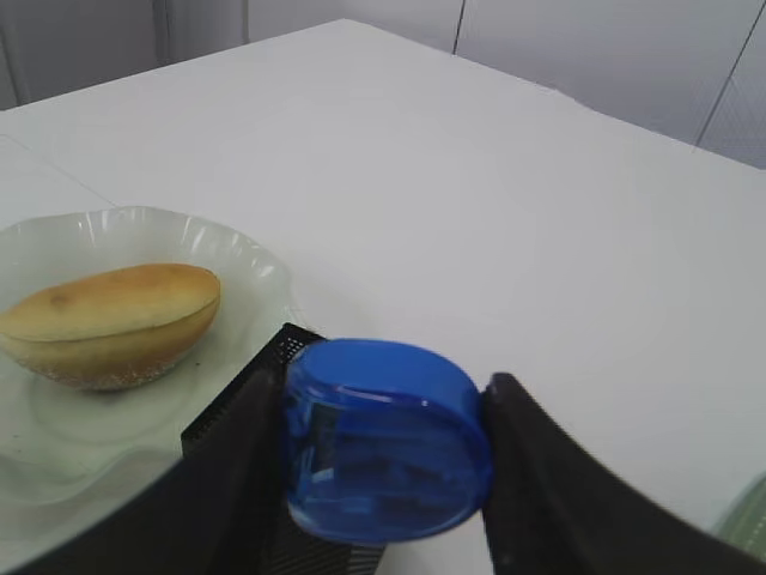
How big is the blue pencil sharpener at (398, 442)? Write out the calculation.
Physical size: about 3.6 cm
Edge pixels: (284, 442), (487, 442)
Size in pixels = 487 - 284 = 203 px
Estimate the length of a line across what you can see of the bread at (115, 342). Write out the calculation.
Physical size: about 6.8 cm
Edge pixels: (100, 275), (126, 387)
Size in pixels = sqrt((126 - 100)^2 + (387 - 275)^2) = 115 px
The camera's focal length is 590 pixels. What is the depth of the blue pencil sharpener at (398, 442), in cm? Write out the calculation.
Depth = focal length * physical size / size in pixels = 590 * 3.6 / 203 = 10.5 cm
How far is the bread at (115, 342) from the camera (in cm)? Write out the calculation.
Depth = focal length * physical size / size in pixels = 590 * 6.8 / 115 = 34.9 cm
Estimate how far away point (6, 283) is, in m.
0.37
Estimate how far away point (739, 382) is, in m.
0.43
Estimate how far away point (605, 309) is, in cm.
47.8
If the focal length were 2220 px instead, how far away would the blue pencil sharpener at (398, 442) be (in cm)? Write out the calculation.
Depth = focal length * physical size / size in pixels = 2220 * 3.6 / 203 = 39.4 cm
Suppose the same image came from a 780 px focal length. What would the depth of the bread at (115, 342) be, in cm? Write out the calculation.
Depth = focal length * physical size / size in pixels = 780 * 6.8 / 115 = 46.1 cm
